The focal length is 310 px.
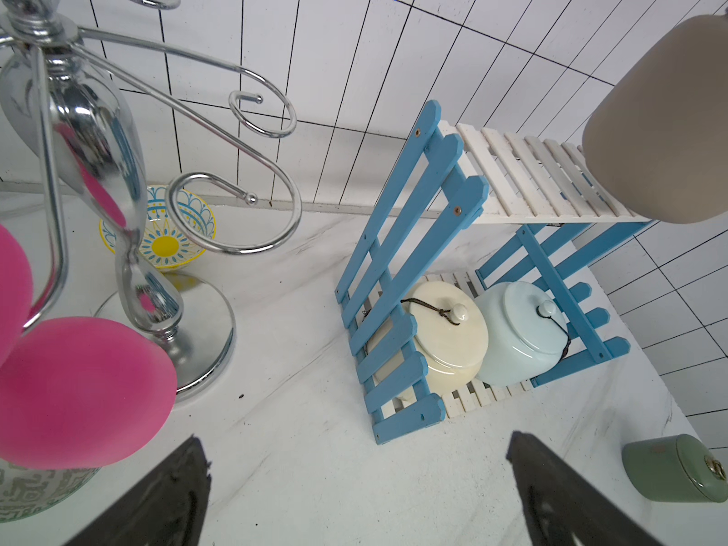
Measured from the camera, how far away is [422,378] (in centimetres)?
28.1

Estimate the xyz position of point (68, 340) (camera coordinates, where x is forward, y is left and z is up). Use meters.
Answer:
(0.146, 0.147, -0.032)

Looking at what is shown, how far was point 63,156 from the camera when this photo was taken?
0.472 feet

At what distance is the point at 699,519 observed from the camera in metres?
0.512

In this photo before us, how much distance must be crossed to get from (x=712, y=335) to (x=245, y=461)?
885 millimetres

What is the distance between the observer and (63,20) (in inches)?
4.81

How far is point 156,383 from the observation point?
196mm

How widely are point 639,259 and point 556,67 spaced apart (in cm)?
49.3

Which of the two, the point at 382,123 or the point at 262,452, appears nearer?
the point at 262,452

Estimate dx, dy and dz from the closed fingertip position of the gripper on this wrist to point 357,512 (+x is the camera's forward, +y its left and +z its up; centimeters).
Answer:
(24.0, 0.4, -19.6)

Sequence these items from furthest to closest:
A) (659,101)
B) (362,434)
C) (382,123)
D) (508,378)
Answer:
(382,123)
(508,378)
(362,434)
(659,101)

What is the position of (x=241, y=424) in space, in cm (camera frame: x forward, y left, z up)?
(33.5, 13.6, -15.8)

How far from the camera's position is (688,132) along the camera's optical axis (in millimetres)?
204

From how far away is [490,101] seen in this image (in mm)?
491

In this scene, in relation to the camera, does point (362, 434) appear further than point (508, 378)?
No

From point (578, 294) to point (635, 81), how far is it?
0.913ft

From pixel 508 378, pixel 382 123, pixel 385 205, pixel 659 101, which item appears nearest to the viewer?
pixel 659 101

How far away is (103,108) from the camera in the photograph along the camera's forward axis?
0.144 m

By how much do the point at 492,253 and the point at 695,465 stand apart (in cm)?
41.1

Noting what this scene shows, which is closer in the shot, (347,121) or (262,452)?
(262,452)

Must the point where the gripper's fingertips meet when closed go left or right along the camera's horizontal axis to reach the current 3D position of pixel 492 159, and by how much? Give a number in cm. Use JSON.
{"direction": "right", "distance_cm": 11.4}

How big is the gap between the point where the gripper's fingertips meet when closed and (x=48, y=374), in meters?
0.147

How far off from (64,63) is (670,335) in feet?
3.247

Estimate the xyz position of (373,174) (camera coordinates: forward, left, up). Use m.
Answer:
(0.537, -0.016, 0.160)

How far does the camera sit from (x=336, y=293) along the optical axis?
0.458 m

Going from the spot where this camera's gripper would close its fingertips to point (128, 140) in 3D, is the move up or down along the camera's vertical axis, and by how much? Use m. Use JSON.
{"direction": "up", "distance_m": 0.116}

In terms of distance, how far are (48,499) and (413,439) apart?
0.357m
